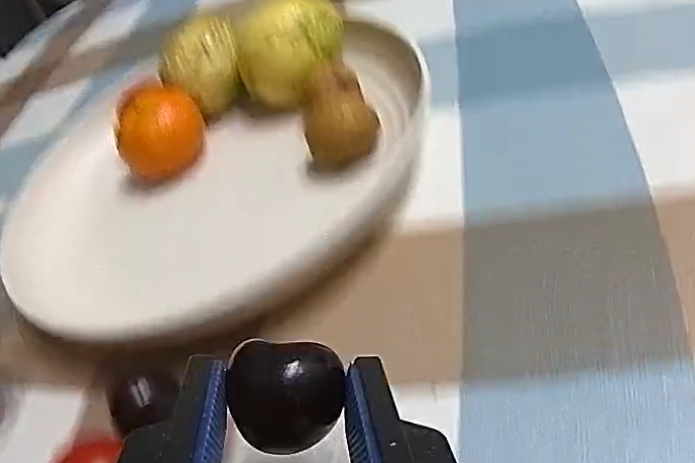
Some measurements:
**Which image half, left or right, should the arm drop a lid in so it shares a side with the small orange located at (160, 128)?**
Left

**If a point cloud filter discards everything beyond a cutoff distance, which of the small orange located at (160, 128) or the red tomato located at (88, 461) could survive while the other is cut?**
The red tomato

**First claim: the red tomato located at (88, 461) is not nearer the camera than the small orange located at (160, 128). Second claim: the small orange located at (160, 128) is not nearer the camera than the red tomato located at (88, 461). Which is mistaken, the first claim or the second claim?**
The first claim

